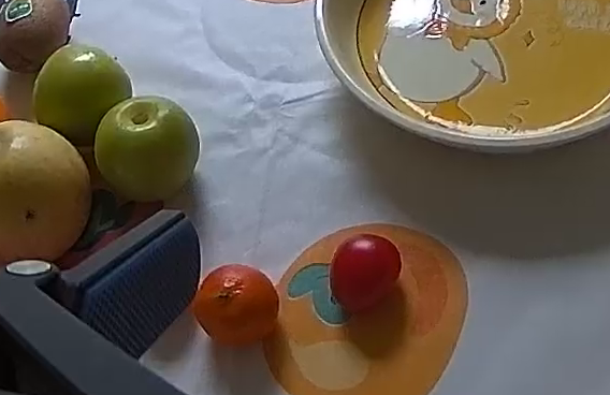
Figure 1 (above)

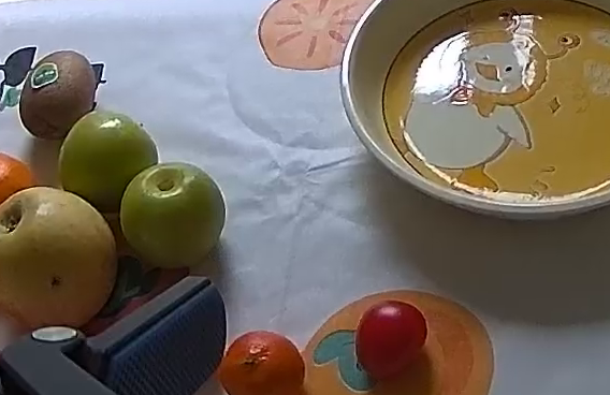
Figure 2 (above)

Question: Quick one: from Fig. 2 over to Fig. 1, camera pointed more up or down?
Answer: Down

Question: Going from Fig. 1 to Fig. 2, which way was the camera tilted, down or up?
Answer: Up

